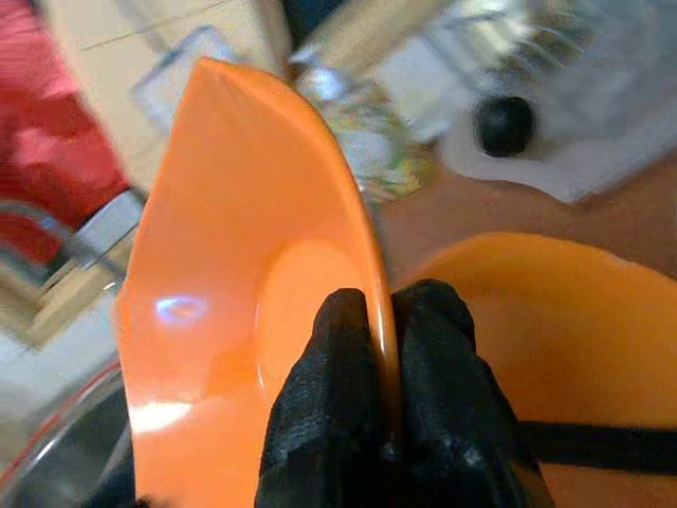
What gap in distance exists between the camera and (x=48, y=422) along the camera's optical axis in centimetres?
77.7

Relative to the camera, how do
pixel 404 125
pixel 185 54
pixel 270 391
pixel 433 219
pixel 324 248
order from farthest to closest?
1. pixel 185 54
2. pixel 404 125
3. pixel 433 219
4. pixel 270 391
5. pixel 324 248

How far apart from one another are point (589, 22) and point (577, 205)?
0.237 meters

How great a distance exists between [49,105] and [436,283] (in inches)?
27.61

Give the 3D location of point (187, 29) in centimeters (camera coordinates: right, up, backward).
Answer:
(-18.0, 26.4, -51.0)

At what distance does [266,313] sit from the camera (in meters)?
0.211

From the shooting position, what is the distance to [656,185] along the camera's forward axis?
0.242 m

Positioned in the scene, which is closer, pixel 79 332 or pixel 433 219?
pixel 433 219

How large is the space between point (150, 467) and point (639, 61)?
39.3 cm

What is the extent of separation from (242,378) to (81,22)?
1.710ft

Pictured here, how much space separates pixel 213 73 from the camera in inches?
5.27

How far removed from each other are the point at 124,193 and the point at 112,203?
0.096ft

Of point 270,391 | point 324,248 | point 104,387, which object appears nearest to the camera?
point 324,248

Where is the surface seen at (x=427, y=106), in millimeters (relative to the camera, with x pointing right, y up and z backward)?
(114, 180, -540)

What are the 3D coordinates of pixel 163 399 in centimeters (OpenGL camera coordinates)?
(-9.0, -7.8, -22.0)

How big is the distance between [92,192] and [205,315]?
555mm

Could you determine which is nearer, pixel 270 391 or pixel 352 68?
pixel 270 391

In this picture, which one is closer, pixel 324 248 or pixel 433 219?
pixel 324 248

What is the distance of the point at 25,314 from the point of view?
758mm

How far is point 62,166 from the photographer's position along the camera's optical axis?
0.643 metres

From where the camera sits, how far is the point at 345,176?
8.4cm

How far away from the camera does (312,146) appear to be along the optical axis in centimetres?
9.4

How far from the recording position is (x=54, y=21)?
0.517 metres
